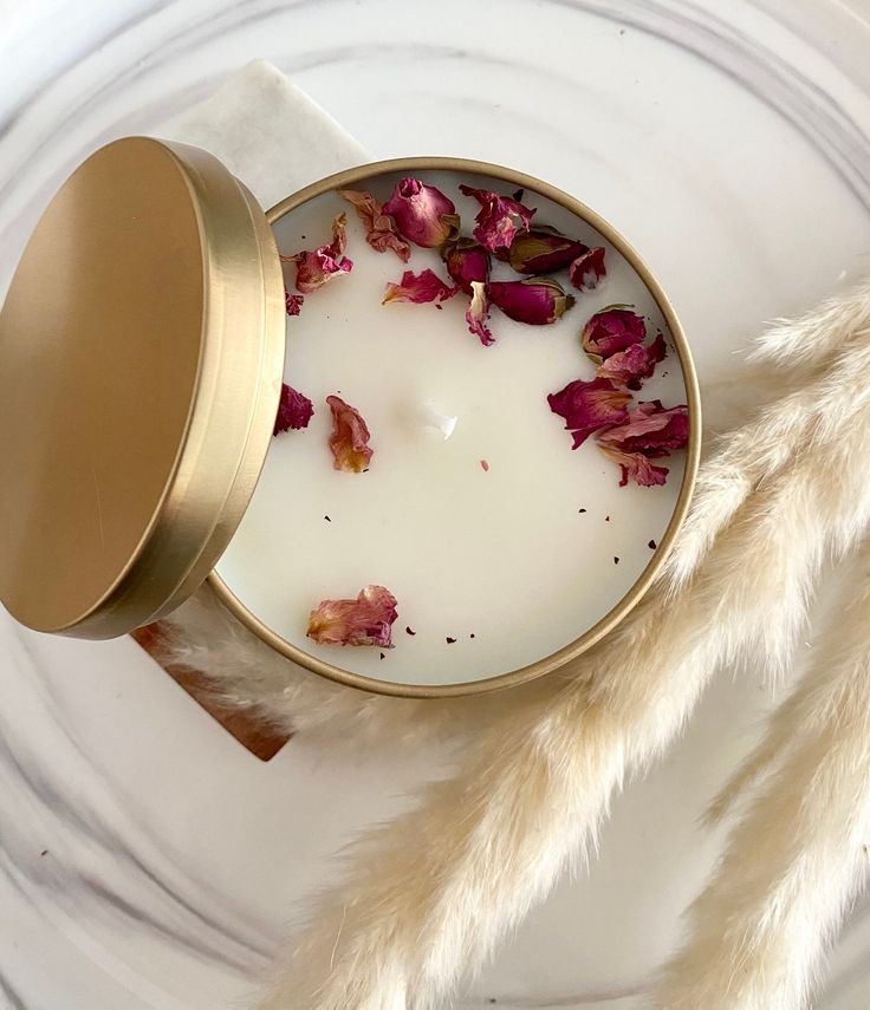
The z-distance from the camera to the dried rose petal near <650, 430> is 20 cm.
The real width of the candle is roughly 7 cm.
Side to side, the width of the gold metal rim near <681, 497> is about 7 cm.
